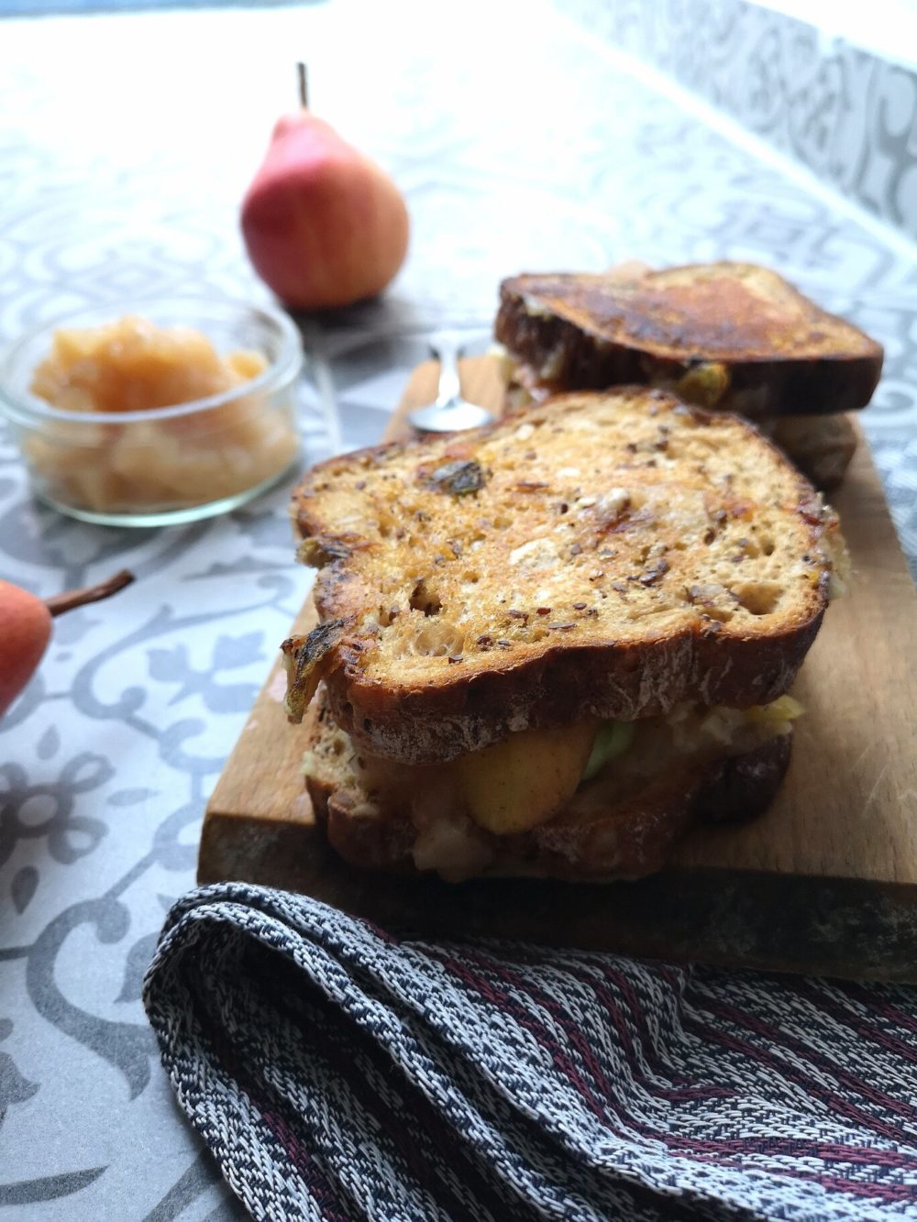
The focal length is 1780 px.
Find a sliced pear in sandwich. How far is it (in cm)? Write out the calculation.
Position in the image: (524, 776)
Endpoints: (466, 808), (597, 730)
Size in pixels = sqrt((597 - 466)^2 + (808 - 730)^2) = 152 px
True size: about 3.4 cm
Distance from the camera = focal length * true size / size in pixels = 1780 * 3.4 / 152 = 39.8 cm
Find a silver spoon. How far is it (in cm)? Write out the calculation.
Position in the image: (449, 393)
Endpoints: (447, 333), (450, 432)
Size in pixels = sqrt((450 - 447)^2 + (432 - 333)^2) = 99 px
True size: about 3.2 cm
Distance from the camera = focal length * true size / size in pixels = 1780 * 3.2 / 99 = 57.5 cm
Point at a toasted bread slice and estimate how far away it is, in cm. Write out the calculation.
Position in the image: (557, 573)
Endpoints: (282, 646), (835, 529)
Size in pixels = sqrt((835 - 282)^2 + (646 - 529)^2) = 565 px
True size: about 13.6 cm
Distance from the camera = focal length * true size / size in pixels = 1780 * 13.6 / 565 = 42.8 cm
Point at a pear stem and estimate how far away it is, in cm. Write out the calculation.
Position in the image: (88, 593)
Endpoints: (48, 609), (132, 577)
Size in pixels = sqrt((132 - 48)^2 + (609 - 577)^2) = 90 px
True size: about 2.4 cm
Distance from the camera = focal length * true size / size in pixels = 1780 * 2.4 / 90 = 47.5 cm
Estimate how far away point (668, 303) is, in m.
0.55
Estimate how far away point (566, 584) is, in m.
0.42
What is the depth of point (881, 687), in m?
0.44
